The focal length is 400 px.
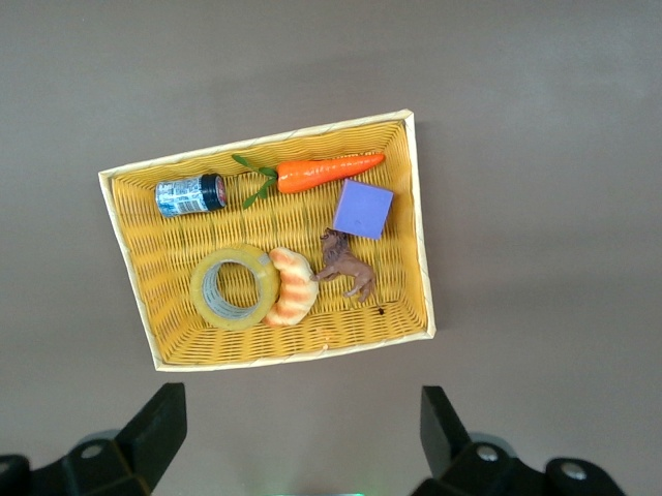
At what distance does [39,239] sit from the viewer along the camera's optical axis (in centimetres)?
57.5

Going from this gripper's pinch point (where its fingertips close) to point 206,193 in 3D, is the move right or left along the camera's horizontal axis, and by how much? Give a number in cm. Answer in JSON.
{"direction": "left", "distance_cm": 15.0}

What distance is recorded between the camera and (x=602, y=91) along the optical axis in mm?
517

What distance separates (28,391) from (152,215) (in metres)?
0.37

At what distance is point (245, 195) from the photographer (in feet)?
1.81

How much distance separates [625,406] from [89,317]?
0.83m

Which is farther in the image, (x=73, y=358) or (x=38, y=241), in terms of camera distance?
(x=73, y=358)

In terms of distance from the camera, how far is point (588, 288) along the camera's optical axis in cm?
57.2

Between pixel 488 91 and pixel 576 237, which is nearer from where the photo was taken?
pixel 488 91

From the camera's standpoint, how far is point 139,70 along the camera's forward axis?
0.52 meters

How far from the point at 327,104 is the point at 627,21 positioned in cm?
39.0

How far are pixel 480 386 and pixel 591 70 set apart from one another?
1.528ft

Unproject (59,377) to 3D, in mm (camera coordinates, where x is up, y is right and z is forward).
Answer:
(-201, -431, 623)

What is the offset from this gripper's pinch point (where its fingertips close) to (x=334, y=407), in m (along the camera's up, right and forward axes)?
(-0.188, 0.012, 0.462)

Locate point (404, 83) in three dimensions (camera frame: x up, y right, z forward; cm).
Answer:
(21.7, 9.3, 52.0)

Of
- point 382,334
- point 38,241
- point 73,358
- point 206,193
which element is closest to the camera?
point 206,193

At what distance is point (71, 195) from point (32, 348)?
0.25 m

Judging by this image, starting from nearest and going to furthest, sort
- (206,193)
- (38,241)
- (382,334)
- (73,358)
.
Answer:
(206,193) < (382,334) < (38,241) < (73,358)

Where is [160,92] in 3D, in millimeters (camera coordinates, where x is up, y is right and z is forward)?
(209, -230, 529)

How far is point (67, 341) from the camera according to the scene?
2.000ft

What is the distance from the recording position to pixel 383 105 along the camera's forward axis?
1.727 feet

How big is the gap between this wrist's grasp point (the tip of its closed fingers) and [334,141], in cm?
38.4

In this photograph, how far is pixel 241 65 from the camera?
1.705ft

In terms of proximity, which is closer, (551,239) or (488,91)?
(488,91)

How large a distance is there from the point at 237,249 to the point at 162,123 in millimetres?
200

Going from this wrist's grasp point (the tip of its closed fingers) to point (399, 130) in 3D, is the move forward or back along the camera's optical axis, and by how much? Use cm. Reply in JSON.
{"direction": "forward", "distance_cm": 32.3}

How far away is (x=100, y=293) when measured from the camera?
1.942ft
